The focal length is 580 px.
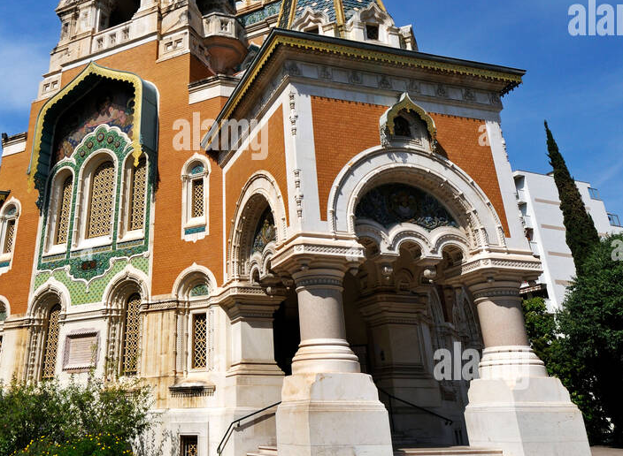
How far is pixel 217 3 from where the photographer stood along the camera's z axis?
70.5ft

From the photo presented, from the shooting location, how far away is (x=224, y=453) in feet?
40.2

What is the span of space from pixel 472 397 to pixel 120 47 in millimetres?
14377

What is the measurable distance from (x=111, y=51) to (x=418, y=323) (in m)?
12.6

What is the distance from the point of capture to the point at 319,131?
10.9 metres

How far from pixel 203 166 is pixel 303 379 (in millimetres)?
7488

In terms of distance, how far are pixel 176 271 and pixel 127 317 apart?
2.13m

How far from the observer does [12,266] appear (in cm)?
1662

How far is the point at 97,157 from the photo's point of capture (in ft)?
56.2

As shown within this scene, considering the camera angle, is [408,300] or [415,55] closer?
[415,55]

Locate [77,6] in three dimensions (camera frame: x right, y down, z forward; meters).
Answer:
(-8.47, -8.07, 19.52)

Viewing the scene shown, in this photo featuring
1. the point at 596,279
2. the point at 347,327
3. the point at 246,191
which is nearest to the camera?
the point at 246,191

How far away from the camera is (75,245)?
16284 mm

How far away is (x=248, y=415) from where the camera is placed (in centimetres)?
1233

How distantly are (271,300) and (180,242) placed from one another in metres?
3.15

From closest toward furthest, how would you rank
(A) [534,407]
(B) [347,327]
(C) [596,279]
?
(A) [534,407], (B) [347,327], (C) [596,279]

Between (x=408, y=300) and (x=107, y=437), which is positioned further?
(x=408, y=300)

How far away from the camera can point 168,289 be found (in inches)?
575

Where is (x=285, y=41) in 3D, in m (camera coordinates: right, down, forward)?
(-0.51, -3.61, 10.96)

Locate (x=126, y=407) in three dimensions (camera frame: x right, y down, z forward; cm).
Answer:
(-410, 398, 1275)

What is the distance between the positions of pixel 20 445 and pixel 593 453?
20.3 metres

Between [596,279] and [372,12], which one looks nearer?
[372,12]

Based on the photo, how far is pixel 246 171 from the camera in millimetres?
12845
